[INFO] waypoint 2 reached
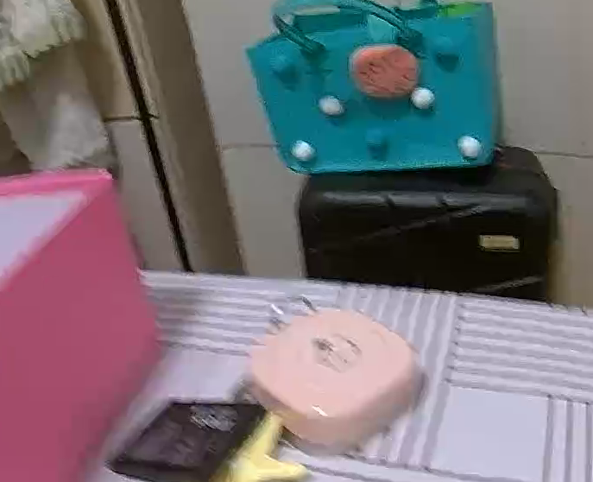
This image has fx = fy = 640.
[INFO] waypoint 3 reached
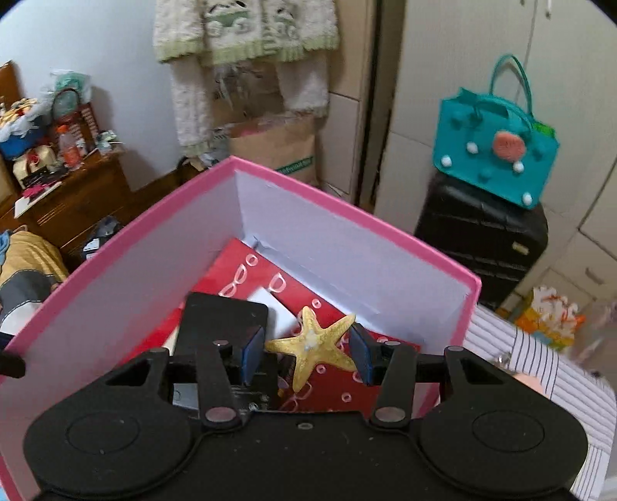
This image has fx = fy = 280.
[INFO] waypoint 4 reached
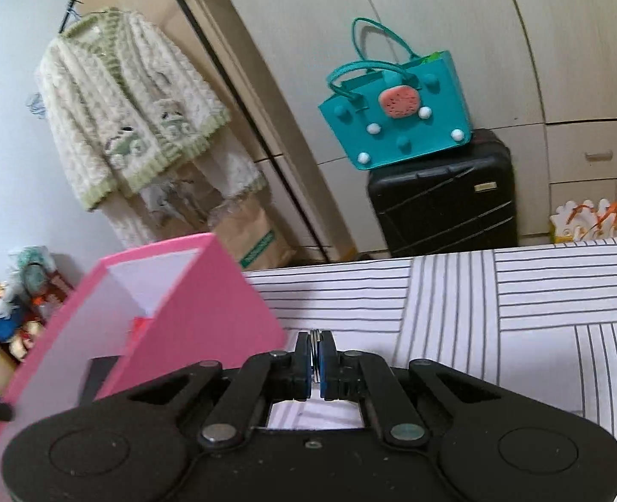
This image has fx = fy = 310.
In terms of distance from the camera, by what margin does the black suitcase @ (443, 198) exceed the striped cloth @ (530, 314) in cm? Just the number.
50.2
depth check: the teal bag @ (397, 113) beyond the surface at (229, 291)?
yes
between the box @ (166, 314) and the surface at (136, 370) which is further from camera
box @ (166, 314)
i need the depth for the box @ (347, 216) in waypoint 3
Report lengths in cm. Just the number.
18.8
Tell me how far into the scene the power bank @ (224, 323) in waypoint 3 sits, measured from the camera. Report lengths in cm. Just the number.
19.2
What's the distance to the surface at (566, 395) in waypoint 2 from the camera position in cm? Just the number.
30.9
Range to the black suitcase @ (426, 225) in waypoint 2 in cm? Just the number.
85.4
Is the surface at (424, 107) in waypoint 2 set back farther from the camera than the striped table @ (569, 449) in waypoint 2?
yes
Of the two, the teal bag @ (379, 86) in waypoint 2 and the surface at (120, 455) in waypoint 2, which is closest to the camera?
surface at (120, 455) in waypoint 2
